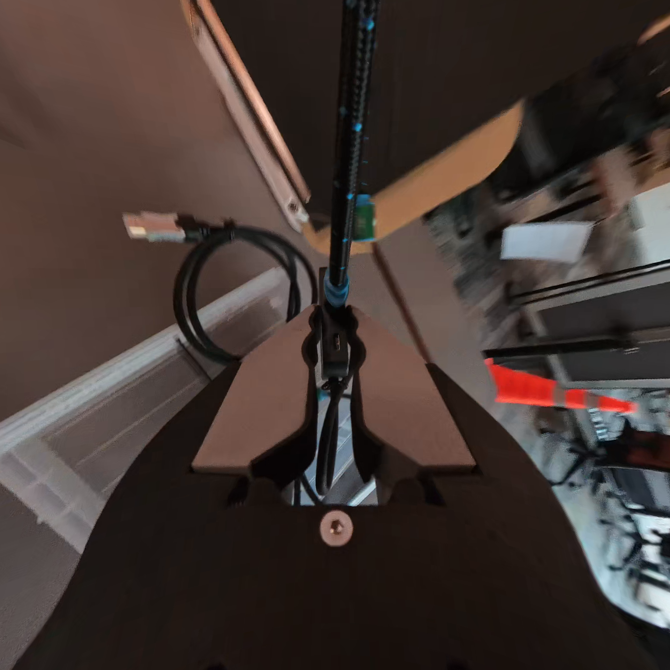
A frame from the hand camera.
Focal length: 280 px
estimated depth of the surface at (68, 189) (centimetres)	28.5
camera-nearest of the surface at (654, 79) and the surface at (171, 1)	surface at (171, 1)
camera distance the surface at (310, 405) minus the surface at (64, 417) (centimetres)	-18.5
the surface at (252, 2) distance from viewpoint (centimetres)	26.8
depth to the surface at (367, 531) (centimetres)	4.9
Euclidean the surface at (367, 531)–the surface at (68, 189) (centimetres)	40.7
